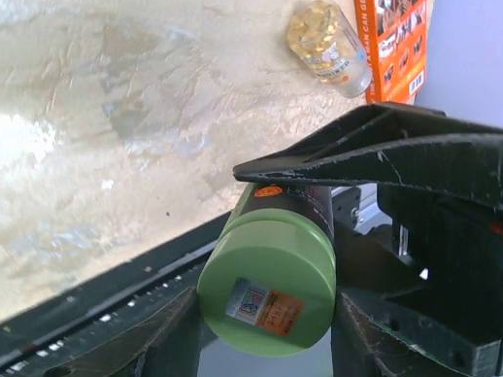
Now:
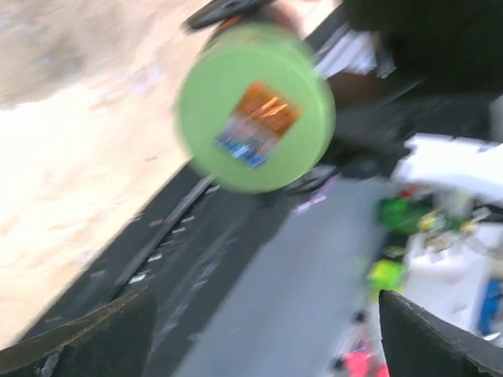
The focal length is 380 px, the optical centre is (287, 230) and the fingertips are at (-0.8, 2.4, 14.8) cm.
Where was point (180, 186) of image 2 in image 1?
[185, 244]
